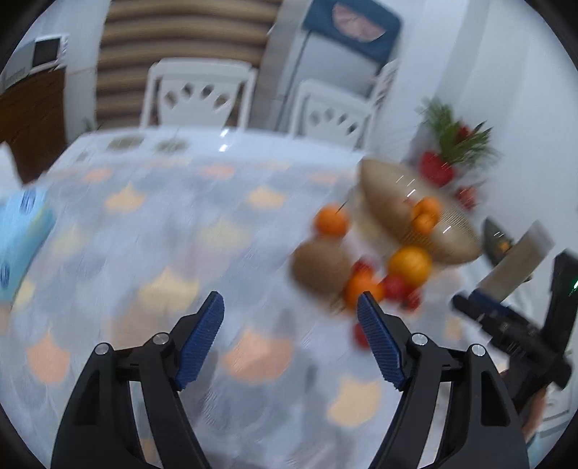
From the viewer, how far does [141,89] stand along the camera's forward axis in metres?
1.066

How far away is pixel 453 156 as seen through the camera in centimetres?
60.5

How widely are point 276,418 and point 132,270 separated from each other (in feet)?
0.586

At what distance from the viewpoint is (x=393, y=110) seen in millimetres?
765

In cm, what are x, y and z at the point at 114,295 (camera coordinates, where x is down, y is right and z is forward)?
(5.1, -15.4, 14.7)

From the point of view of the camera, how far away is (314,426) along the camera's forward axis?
12.4cm

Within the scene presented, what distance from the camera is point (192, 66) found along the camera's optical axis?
503mm

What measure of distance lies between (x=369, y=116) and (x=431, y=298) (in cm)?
80.9

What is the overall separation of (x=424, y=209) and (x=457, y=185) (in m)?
0.582

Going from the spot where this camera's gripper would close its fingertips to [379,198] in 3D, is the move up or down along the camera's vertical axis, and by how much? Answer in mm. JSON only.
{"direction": "up", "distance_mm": 85}

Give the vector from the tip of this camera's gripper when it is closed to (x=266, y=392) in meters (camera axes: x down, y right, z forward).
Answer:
(0.082, -0.017, 0.008)

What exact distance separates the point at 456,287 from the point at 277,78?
3.797ft

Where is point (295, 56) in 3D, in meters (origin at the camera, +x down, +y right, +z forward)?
(-0.873, 0.031, 0.814)

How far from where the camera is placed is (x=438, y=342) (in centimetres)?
20.8

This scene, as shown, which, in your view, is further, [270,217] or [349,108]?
[349,108]

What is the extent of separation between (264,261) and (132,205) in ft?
0.585

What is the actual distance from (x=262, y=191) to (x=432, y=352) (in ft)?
0.944

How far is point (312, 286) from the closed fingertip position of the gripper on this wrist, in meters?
0.074

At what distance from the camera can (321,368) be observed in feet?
0.537

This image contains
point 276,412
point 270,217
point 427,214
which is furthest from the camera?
point 427,214

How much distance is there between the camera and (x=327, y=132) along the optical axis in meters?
0.786

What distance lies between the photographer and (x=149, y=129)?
0.411 meters

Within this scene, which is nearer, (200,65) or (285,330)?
(285,330)

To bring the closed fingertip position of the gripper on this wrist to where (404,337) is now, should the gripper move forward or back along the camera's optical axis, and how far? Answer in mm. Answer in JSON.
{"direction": "back", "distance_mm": 57}

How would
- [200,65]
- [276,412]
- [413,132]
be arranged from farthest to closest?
[413,132] → [200,65] → [276,412]

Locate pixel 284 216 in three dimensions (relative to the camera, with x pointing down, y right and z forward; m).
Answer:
(-0.028, -0.006, 0.290)

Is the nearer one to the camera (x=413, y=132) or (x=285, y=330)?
(x=285, y=330)
